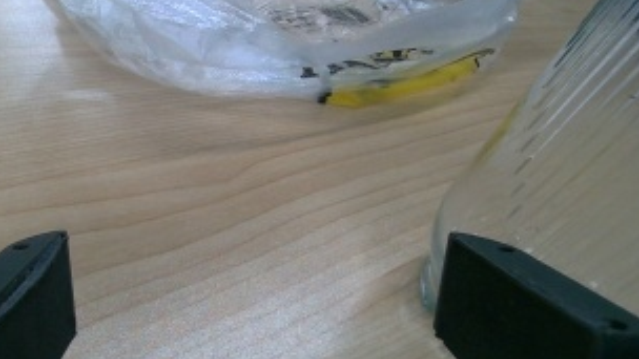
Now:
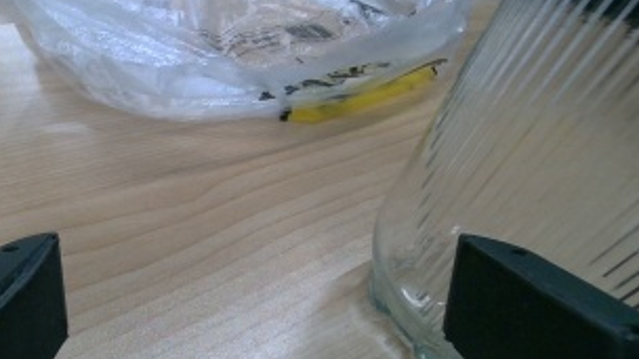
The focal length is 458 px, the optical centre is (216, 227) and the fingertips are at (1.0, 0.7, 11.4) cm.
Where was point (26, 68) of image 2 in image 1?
[47, 29]
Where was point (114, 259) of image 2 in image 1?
[142, 239]
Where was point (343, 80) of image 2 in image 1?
[388, 64]
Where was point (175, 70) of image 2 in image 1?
[219, 34]
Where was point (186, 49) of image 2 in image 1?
[231, 12]
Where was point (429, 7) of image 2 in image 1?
out of view
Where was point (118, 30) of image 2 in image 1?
out of view
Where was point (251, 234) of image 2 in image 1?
[291, 220]
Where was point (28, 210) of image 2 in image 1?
[48, 180]
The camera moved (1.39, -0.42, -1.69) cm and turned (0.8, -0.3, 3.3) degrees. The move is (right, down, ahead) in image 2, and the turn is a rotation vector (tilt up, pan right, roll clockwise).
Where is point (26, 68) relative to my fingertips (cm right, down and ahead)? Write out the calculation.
In image 1: (47, 29)
Lens distortion: small
With the camera's turn undone = (47, 29) rotated by (-0.8, 0.3, -3.3) degrees = (40, 47)
Parallax in y = 47 - 68 = -21 px
Pixels from centre = 47 - 227 = -180 px
Depth = (focal length * move down - pixels from centre * move ahead) / parallax = (458 * (-0.42) - (-180) * (-1.69)) / (-21) = (-192.36 - 304.2) / (-21) = -496.56 / (-21) = 23.6 cm
Right of the camera: about -9.9 cm
Down from the camera: about -8.3 cm
From the fingertips = (right, down, depth) - fingertips = (-9.9, -8.3, 23.6) - (1.0, 0.7, 11.4) = (-10.9, -9.0, 12.2) cm
Between the fingers? no
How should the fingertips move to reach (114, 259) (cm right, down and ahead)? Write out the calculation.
In image 1: (142, 239)
Lens distortion: small
With the camera's turn undone = (142, 239) rotated by (-0.8, 0.3, -3.3) degrees = (145, 250)
Parallax in x = 145 - 114 = 31 px
Pixels from centre = 145 - 216 = -71 px
Depth = (focal length * move right - pixels from centre * move ahead) / parallax = (458 * 1.39 - (-71) * (-1.69)) / 31 = (636.62 - 119.99) / 31 = 516.63 / 31 = 16.7 cm
Right of the camera = (x - centre x) * depth / focal length = (114 - 216) * 16.7 / 458 = -3.7 cm
Down from the camera = (y - centre y) * depth / focal length = (259 - 227) * 16.7 / 458 = 1.2 cm
From the fingertips = (right, down, depth) - fingertips = (-3.7, 1.2, 16.7) - (1.0, 0.7, 11.4) = (-4.7, 0.5, 5.3) cm
Between the fingers? no
